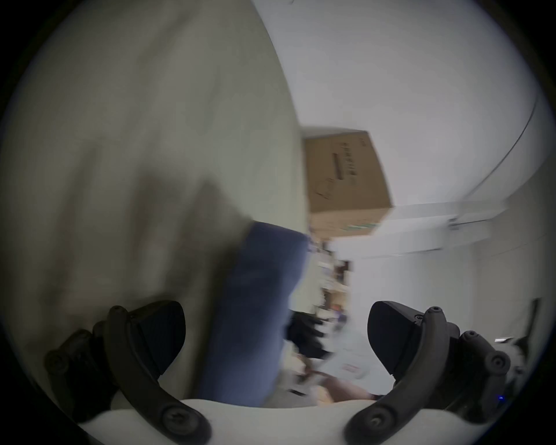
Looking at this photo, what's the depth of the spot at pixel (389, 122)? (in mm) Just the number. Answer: 819
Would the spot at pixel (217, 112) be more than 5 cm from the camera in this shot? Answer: yes
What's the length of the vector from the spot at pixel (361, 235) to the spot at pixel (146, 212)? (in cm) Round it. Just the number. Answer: 141
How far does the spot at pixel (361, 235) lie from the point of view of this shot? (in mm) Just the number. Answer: 1244
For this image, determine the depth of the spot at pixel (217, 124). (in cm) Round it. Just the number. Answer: 11
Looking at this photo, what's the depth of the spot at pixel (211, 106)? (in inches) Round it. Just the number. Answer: 4
